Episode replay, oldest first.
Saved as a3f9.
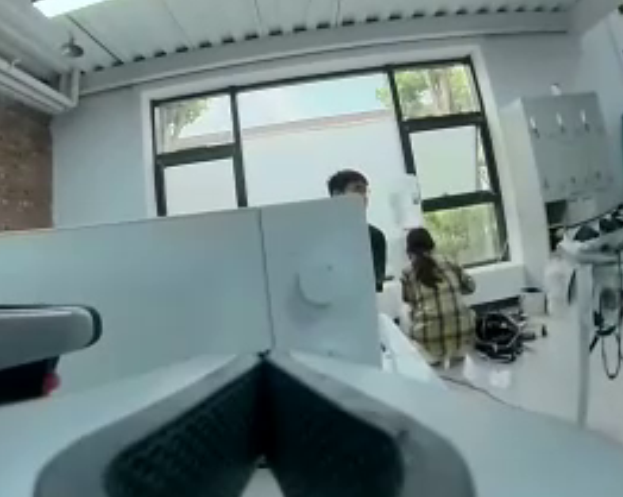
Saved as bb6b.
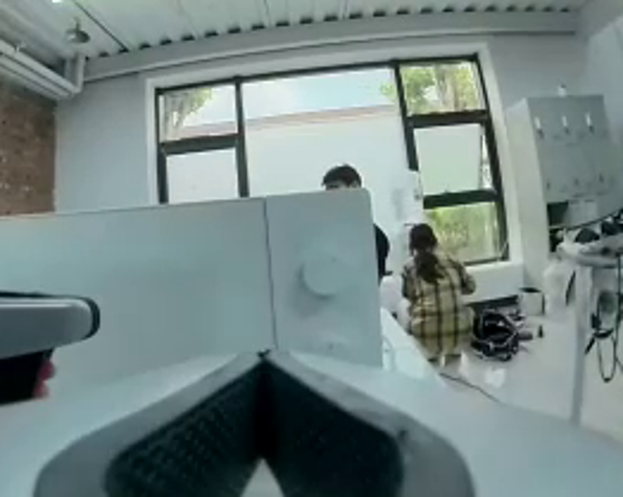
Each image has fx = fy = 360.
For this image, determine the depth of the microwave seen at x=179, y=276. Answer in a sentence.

It's roughly 0.31 meters from the lens.

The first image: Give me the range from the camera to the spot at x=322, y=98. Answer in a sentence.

I'd estimate 3.39 meters.

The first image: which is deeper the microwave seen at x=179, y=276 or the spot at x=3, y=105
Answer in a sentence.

It's the spot at x=3, y=105.

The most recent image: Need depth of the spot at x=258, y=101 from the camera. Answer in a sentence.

It's about 3.37 meters away.

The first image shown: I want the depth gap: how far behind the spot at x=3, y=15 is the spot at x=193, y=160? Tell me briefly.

By about 1.70 meters.

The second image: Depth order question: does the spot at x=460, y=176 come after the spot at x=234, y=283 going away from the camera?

Yes

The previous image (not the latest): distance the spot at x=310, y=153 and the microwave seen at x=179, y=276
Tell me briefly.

3.27 meters

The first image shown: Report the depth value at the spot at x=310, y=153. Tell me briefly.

3.43 meters or so.

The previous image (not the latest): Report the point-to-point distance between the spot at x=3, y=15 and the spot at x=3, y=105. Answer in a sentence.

The distance is about 0.94 meters.

